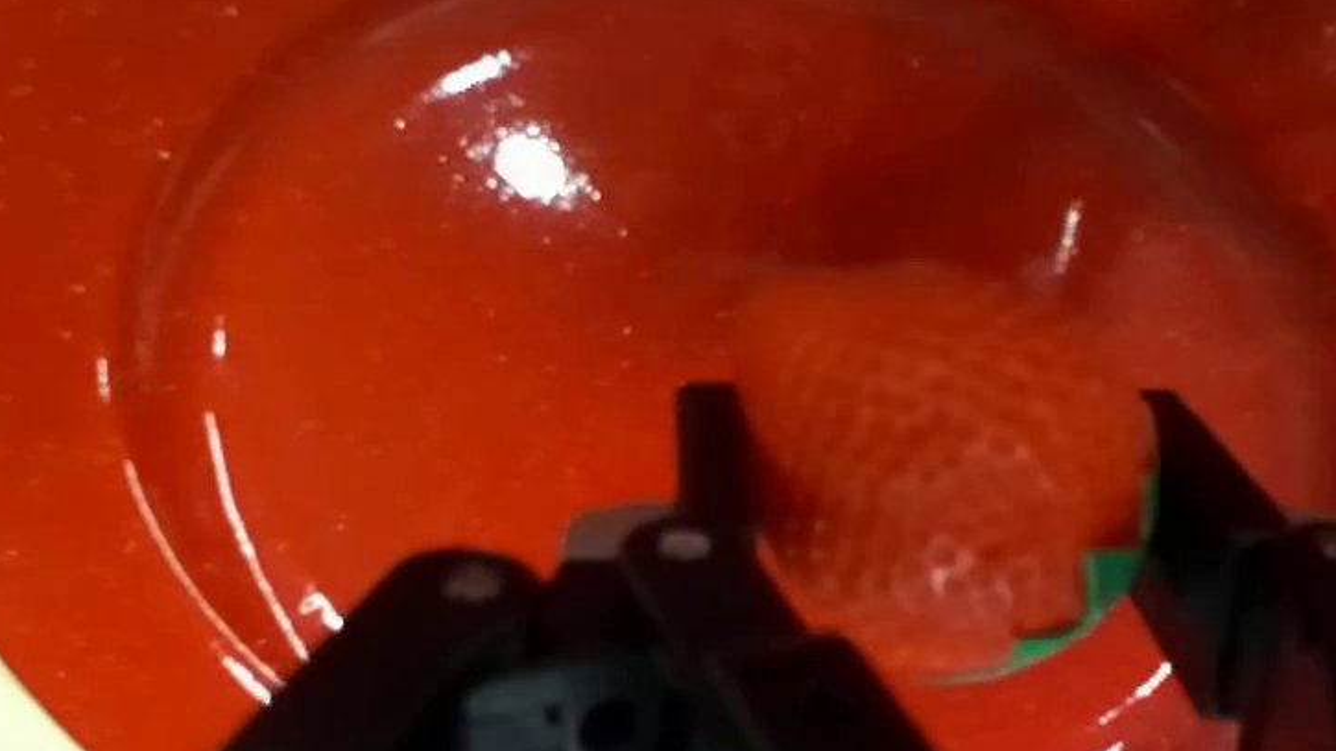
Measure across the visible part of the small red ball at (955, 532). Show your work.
Physical span ≈ 4.9 cm
Edge pixels: (927, 262), (972, 684)
Span in the image = √((972 − 927)² + (684 − 262)²) = 424 px
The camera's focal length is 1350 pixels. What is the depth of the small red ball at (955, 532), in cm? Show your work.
Distance from the camera = focal length × physical span / span in the image = 1350 × 4.9 / 424 = 15.6 cm
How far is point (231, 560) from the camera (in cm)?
23.9
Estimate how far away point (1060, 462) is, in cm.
14.3
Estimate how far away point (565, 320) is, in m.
0.20
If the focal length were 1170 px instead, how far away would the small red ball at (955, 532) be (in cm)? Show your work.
Distance from the camera = focal length × physical span / span in the image = 1170 × 4.9 / 424 = 13.5 cm
